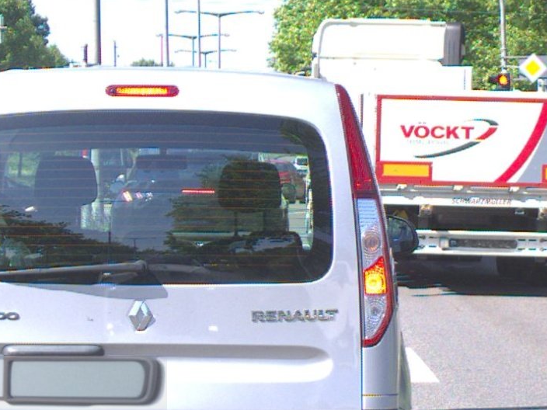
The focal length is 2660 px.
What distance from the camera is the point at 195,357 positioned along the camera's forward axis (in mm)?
8082

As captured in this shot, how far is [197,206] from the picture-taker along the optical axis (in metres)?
8.15

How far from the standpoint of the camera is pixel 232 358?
806cm

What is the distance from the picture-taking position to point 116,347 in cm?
806

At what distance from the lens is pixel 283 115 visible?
26.8 ft

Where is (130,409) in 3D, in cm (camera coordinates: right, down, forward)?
(-43, 62, 809)

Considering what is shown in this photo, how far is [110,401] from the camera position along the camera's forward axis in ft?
26.6

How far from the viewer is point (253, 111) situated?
815 cm

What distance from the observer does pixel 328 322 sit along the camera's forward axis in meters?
8.10

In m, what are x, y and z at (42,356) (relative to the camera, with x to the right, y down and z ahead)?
(-0.70, 0.45, 8.06)

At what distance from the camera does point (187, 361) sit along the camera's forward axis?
8.08 m

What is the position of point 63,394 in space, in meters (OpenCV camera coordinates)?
(-0.65, 0.58, 8.19)

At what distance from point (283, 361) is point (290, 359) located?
0.10 feet
